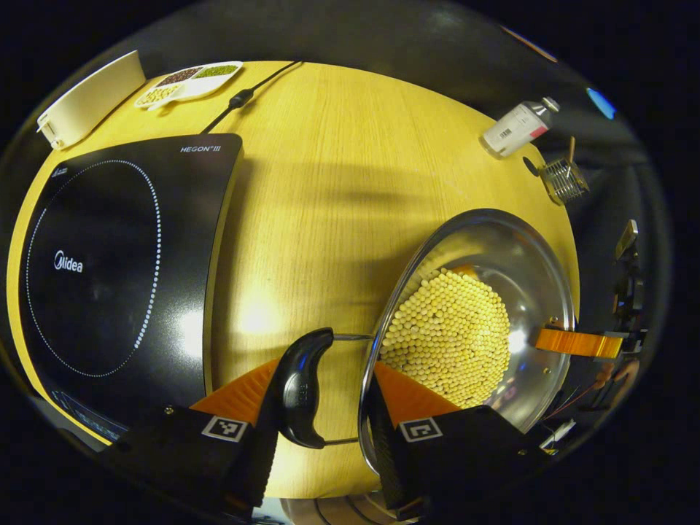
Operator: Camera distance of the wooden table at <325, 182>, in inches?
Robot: approx. 8.1 in
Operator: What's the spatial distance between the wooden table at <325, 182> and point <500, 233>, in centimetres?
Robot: approx. 16.7 cm
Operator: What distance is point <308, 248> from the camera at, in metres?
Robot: approx. 0.188 m
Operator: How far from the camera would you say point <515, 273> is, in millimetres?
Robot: approx. 199 mm
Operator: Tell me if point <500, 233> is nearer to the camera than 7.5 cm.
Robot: no
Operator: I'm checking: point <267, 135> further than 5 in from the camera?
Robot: yes
